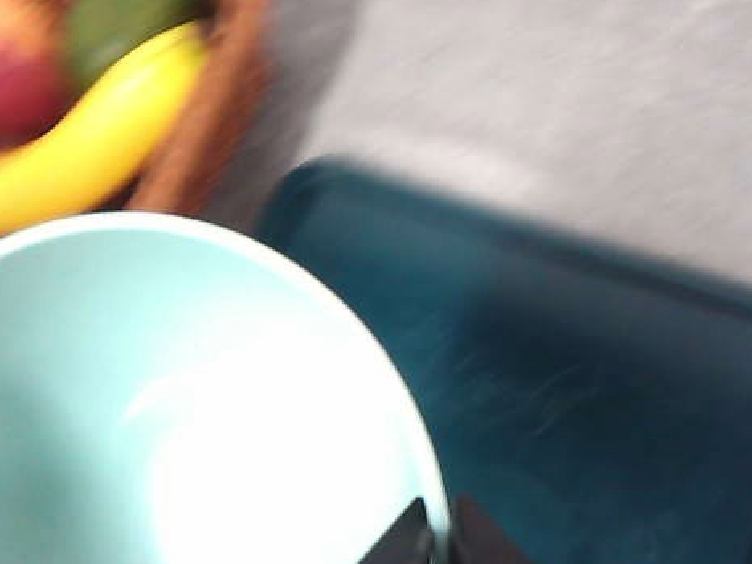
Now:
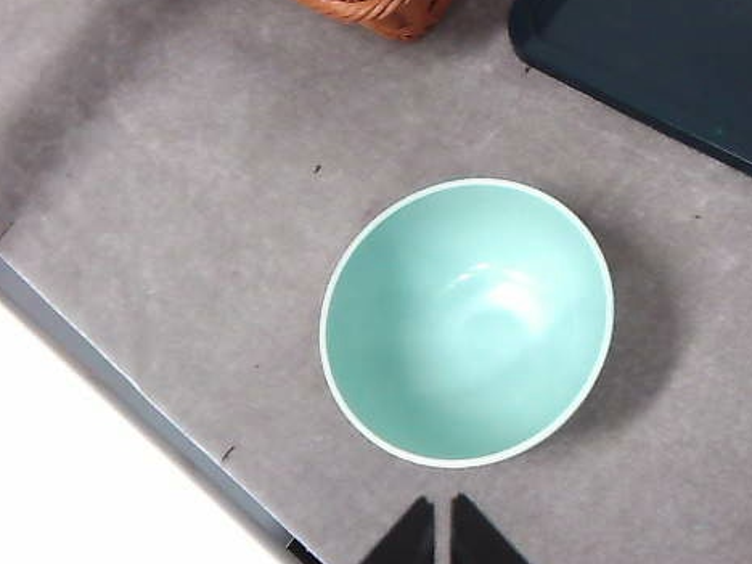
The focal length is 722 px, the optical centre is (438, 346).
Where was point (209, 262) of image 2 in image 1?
out of view
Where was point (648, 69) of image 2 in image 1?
hidden
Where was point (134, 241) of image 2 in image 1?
out of view
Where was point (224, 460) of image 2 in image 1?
out of view
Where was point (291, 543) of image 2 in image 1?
out of view
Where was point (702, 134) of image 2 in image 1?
hidden
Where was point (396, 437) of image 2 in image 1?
out of view
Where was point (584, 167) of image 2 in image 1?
out of view
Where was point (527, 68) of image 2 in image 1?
hidden
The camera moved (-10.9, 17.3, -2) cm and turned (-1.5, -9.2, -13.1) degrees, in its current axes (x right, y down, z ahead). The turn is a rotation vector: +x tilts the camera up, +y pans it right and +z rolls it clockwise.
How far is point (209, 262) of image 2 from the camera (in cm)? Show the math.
Match in image 1: out of view, so can't triangulate
Estimated depth ≈ 39.7 cm
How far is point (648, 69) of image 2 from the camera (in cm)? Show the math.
Match in image 1: hidden, so can't triangulate
Estimated depth ≈ 34.8 cm
